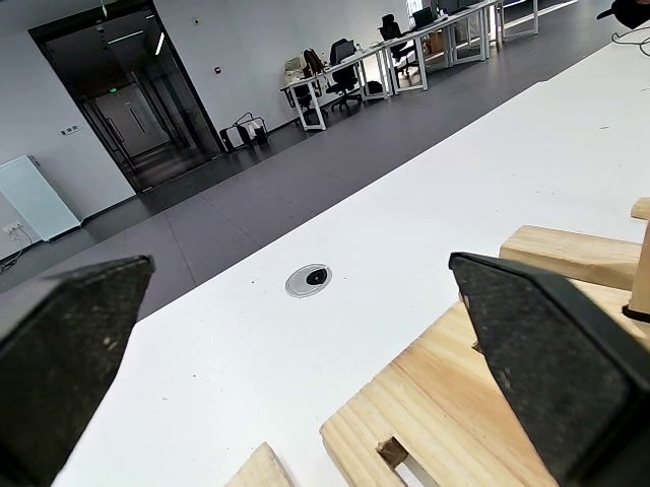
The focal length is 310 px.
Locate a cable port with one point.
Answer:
(307,279)

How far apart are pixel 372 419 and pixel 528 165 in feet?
1.501

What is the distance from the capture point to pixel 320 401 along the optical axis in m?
0.245

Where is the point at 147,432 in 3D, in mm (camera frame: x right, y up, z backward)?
(-155, -158, -274)

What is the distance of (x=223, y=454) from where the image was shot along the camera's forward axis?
234 mm

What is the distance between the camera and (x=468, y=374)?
0.195 meters

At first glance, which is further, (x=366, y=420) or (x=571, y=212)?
(x=571, y=212)

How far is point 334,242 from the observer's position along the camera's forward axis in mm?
461

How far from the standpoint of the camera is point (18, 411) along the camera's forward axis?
0.049m

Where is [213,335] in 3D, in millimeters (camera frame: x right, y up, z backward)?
(-129, -95, -366)

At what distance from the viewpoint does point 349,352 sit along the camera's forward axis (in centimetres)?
27.7

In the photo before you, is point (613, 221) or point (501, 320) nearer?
point (501, 320)

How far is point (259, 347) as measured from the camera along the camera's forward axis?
32.2 cm

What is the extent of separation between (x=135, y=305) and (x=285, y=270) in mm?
352

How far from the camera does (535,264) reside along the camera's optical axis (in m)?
0.272

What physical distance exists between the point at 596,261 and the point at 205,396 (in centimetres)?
34.5

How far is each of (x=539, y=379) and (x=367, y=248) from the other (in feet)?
1.180

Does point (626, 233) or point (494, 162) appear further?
point (494, 162)
